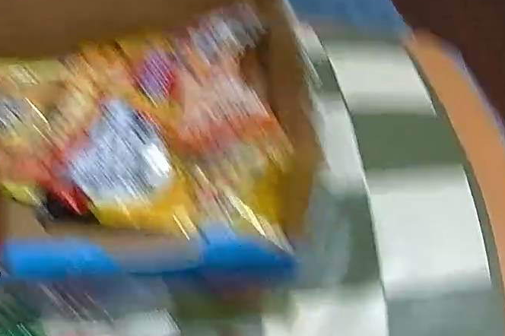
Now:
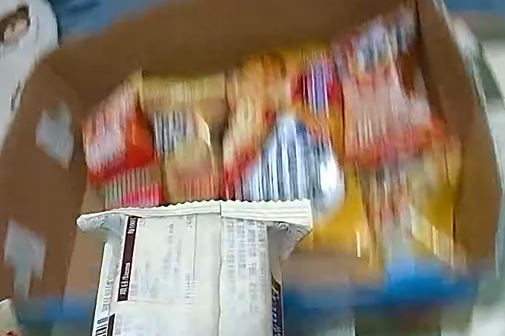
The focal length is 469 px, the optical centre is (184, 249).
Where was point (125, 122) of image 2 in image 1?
out of view
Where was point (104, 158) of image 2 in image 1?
out of view
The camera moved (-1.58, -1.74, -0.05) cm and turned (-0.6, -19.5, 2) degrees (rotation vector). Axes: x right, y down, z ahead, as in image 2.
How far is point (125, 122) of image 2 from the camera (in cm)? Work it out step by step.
In image 1: out of view, so can't triangulate
Depth by eye ≈ 44.1 cm
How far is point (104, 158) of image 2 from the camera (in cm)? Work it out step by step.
In image 1: out of view, so can't triangulate
Depth by eye ≈ 44.7 cm
